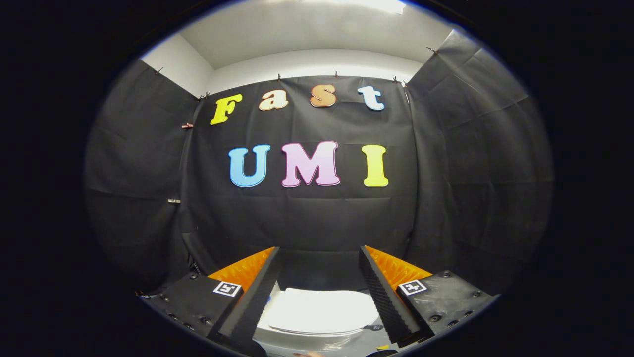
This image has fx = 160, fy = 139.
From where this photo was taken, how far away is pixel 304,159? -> 99.0 cm.
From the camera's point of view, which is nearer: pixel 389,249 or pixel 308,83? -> That would be pixel 389,249.
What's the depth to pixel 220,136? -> Somewhere near 104.3 cm.
